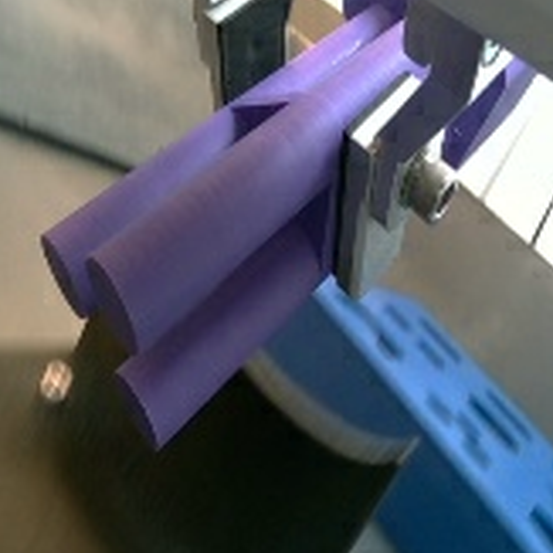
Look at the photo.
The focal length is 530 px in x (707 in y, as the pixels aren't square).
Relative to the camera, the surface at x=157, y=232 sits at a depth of 3.6 inches.
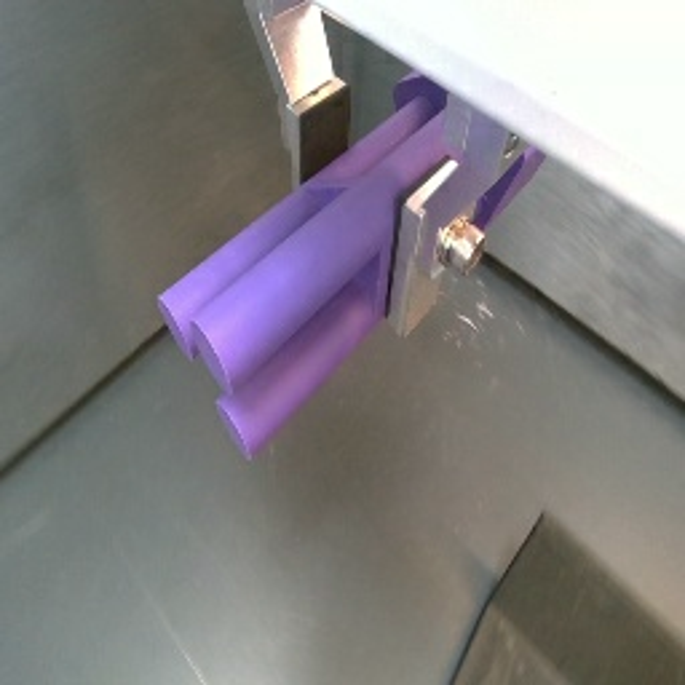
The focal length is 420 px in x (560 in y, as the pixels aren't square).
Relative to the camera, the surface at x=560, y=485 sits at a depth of 8.8 inches.
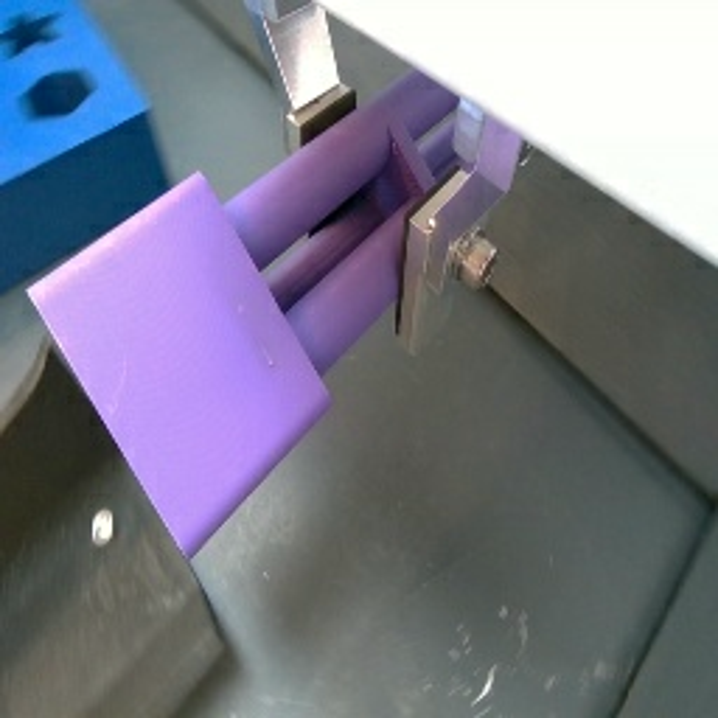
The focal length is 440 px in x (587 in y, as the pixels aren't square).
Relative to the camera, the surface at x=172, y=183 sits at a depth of 12.5 inches.
